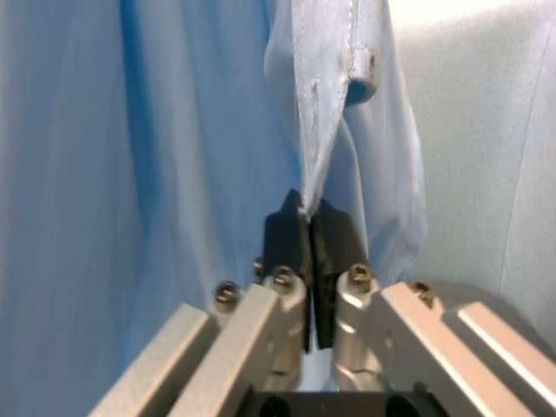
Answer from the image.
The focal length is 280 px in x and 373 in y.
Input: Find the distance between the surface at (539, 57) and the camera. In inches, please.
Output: 15.4 inches.
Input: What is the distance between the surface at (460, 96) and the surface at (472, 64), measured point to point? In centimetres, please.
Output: 3.6 centimetres.
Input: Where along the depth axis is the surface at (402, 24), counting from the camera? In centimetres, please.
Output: 44.9 centimetres.
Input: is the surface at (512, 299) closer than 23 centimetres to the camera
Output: No.
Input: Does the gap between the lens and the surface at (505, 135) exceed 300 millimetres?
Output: Yes.
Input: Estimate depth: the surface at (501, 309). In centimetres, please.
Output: 48.9 centimetres.
